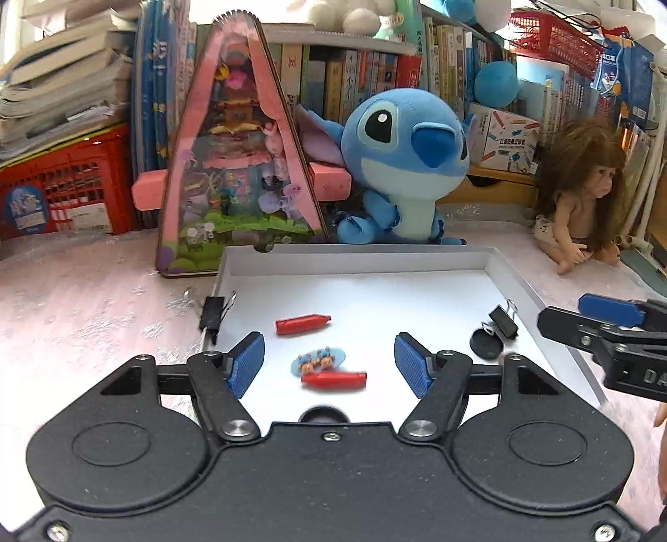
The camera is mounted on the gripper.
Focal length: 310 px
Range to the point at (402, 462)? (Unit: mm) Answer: 49 mm
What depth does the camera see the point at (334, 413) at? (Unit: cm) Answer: 18 cm
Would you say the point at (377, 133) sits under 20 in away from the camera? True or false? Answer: true
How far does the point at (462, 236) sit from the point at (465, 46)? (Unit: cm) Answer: 30 cm
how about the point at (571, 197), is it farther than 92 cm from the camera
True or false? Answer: false
